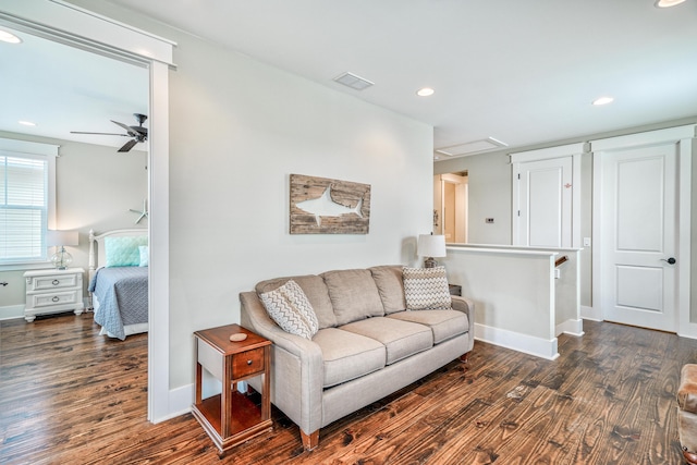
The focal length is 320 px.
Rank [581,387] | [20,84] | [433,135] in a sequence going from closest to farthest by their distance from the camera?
[581,387] → [20,84] → [433,135]

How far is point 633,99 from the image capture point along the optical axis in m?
3.39

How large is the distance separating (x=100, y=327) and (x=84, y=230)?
5.93 feet

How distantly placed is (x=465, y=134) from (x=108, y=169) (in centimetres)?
569

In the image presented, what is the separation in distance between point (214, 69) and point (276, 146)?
2.33 ft

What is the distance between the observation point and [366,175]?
3.53 m

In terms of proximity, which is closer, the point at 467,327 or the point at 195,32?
the point at 195,32

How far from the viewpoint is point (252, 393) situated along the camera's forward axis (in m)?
2.49

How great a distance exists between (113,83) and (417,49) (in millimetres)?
2885

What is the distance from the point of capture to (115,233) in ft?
17.6

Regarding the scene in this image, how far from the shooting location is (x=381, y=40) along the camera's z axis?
2348 mm

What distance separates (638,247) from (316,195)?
14.5 ft

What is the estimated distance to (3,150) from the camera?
4.61 meters

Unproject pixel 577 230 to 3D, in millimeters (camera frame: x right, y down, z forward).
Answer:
(3377, -32, 4781)

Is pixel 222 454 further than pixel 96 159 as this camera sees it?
No

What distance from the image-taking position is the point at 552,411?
2.33m

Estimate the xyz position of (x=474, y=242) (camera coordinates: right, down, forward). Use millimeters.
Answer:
(2311, 180, 5965)

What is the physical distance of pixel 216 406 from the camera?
221cm

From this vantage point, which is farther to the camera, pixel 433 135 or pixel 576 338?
pixel 433 135

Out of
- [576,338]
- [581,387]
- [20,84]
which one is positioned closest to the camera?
[581,387]

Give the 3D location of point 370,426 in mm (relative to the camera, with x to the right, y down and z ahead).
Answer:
(146, 1268, 2123)

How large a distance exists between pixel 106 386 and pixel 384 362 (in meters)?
2.28

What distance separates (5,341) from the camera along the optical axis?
144 inches
